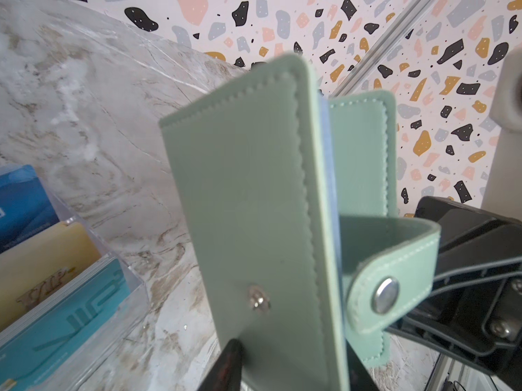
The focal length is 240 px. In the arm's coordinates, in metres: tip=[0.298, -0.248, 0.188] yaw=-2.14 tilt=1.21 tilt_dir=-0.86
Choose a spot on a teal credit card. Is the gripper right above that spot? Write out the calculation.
Teal credit card: pixel (22, 363)
Going straight down, the gripper lands at: (164, 386)
Gap right in the image ≈ -0.093 m
Gap up in the image ≈ 0.007 m
Image right, in the arm's axes = (cos(yaw), sin(yaw)) = (cos(-2.14), sin(-2.14)) = (-0.539, -0.842)
Image up, in the arm's axes = (-sin(yaw), cos(yaw)) = (0.842, -0.539)
Move = gap right × image right + gap up × image up = -0.093 × (-0.539, -0.842) + 0.007 × (0.842, -0.539) = (0.056, 0.075) m
Goal = tip + move = (0.298, -0.248) + (0.056, 0.075) = (0.354, -0.173) m
Length of the move = √(0.056² + 0.075²) = 0.094 m
Lined up (within 0.02 m)? 0.094 ≥ 0.02, so no
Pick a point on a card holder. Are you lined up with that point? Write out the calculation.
Card holder: pixel (257, 163)
Going straight down, the gripper lands at: (164, 386)
Gap right in the image ≈ -0.045 m, after correcting for the viewing angle (in raw pixels, the point is right of the landing spot)
Gap up in the image ≈ 0.030 m
Image right, in the arm's axes = (cos(yaw), sin(yaw)) = (cos(-2.14), sin(-2.14)) = (-0.539, -0.842)
Image up, in the arm's axes = (-sin(yaw), cos(yaw)) = (0.842, -0.539)
Move = gap right × image right + gap up × image up = -0.045 × (-0.539, -0.842) + 0.030 × (0.842, -0.539) = (0.050, 0.022) m
Goal = tip + move = (0.298, -0.248) + (0.050, 0.022) = (0.348, -0.226) m
Length of the move = √(0.050² + 0.022²) = 0.055 m
Lined up (within 0.02 m)? 0.055 ≥ 0.02, so no
